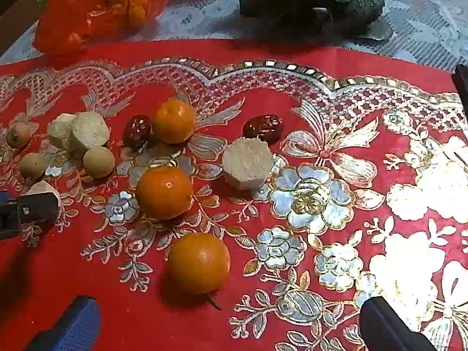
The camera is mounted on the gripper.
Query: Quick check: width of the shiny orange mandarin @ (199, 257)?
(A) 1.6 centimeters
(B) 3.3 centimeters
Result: B
